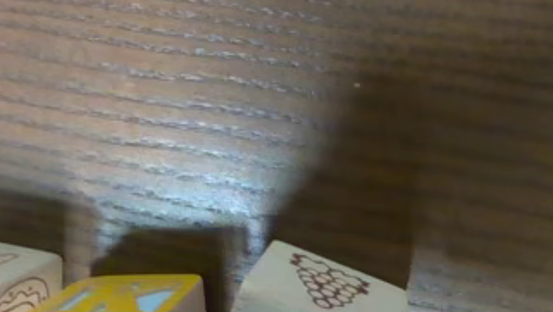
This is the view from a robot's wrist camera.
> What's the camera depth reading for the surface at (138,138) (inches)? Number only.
5.0
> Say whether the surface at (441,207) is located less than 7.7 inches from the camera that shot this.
Yes.
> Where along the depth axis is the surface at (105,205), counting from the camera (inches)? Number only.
5.0
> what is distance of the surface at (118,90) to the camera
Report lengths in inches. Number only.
4.9
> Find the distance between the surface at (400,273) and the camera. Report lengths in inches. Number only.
4.6
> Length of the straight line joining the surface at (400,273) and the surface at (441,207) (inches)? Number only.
0.6
